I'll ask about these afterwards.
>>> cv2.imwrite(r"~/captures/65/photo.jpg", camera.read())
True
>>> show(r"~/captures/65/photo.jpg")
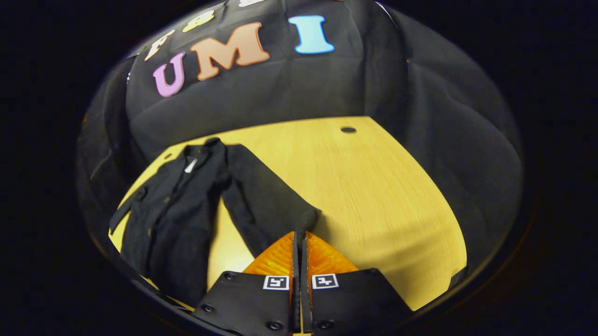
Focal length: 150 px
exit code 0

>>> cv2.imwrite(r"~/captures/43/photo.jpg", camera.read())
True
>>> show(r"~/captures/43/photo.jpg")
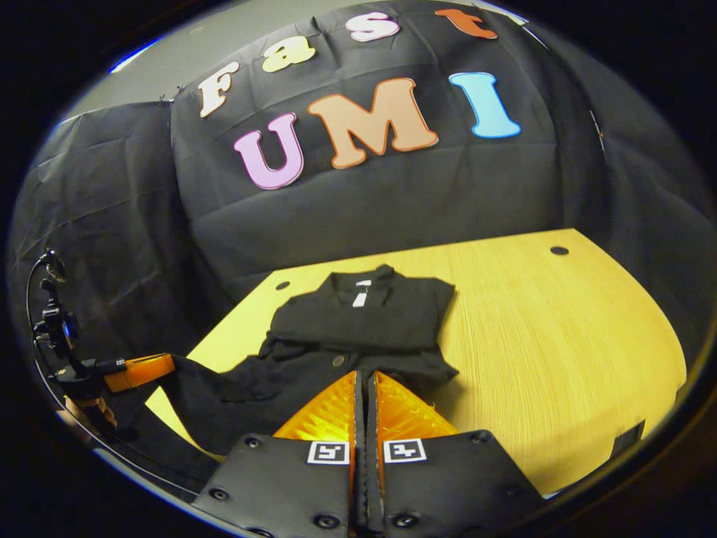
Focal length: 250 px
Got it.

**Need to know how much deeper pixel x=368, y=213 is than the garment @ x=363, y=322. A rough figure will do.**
14 in

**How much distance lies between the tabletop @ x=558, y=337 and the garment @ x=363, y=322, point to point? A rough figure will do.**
14 in

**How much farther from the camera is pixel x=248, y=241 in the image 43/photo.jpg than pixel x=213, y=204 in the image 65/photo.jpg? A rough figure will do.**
27 in

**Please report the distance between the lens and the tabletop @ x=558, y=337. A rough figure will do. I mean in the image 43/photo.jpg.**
12 in

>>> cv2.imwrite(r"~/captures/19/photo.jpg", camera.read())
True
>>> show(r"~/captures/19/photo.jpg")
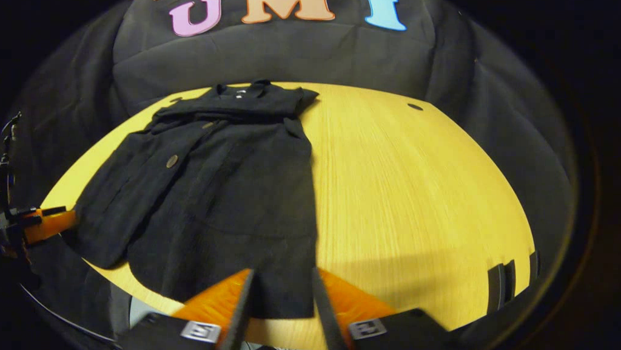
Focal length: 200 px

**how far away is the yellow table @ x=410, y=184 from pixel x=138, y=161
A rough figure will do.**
17 in

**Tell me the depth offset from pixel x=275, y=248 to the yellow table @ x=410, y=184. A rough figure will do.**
4 in

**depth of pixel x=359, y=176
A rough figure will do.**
11 in

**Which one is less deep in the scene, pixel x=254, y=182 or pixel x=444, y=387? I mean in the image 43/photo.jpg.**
pixel x=444, y=387

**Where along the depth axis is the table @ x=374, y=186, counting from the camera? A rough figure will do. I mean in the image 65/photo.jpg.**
11 in

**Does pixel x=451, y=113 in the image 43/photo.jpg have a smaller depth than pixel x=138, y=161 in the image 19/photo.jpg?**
no

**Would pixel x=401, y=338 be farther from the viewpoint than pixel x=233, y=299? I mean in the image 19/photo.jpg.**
no

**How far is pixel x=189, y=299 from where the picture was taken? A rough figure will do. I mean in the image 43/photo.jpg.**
39 in

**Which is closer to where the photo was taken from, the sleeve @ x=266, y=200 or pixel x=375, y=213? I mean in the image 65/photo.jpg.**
pixel x=375, y=213

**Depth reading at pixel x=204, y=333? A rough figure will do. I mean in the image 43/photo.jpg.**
41 in

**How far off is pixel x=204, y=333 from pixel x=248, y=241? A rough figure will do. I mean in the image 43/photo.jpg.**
23 in

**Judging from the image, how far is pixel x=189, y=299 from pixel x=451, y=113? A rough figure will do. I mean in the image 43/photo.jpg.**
54 in

